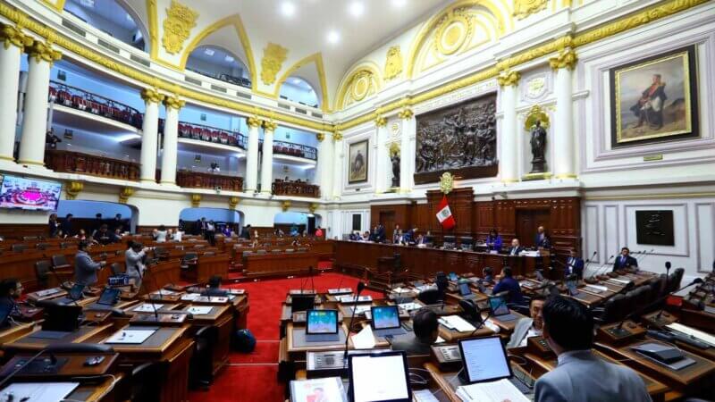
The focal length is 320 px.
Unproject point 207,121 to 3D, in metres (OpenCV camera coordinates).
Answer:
(-8.69, -4.59, 18.58)

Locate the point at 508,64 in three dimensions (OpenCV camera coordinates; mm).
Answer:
(4800, -4344, 10203)

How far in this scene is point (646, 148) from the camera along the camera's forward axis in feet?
25.2

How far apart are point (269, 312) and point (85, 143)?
14079 mm

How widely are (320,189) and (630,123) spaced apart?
44.6ft

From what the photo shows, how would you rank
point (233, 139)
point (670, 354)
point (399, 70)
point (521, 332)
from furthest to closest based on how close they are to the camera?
1. point (233, 139)
2. point (399, 70)
3. point (521, 332)
4. point (670, 354)

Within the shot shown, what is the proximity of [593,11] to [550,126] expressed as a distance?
3.13 meters

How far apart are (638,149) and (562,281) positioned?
186 inches

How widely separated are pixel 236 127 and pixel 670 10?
18.8 meters

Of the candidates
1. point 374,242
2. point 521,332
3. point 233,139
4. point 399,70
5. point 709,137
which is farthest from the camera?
point 233,139

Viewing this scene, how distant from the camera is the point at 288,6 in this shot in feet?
44.8

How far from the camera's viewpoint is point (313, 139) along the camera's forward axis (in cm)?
2177

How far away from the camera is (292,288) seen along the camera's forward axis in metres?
8.23

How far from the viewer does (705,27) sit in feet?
23.1

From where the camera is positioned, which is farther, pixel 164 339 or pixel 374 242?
pixel 374 242

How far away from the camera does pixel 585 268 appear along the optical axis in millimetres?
8312

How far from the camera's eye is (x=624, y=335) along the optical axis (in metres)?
2.40

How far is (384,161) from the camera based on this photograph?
47.8 feet

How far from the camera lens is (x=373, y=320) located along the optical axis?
2.90 meters

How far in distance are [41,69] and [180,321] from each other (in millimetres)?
11740

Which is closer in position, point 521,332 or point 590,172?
point 521,332

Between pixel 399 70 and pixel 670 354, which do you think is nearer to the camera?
pixel 670 354

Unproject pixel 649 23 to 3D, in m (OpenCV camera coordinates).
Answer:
(7.10, -4.32, 7.79)
